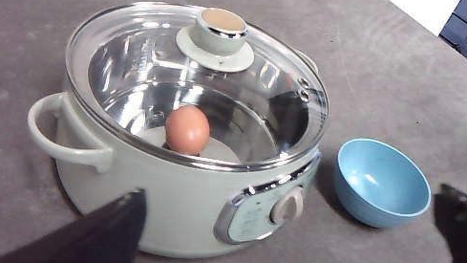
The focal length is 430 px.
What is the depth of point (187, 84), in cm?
48.5
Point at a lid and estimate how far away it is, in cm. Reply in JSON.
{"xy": [144, 59], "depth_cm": 44.4}
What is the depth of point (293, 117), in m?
0.466
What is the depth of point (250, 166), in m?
0.335
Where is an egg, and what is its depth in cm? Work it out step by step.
Location: (186, 126)
Opposite edges: (165, 130), (209, 130)
Size in pixels = 209 − 165 = 44 px
Actual size ≈ 4.2 cm
Distance from the camera = focal length × actual size ÷ size in pixels = 430 × 4.2 ÷ 44 = 41.0 cm
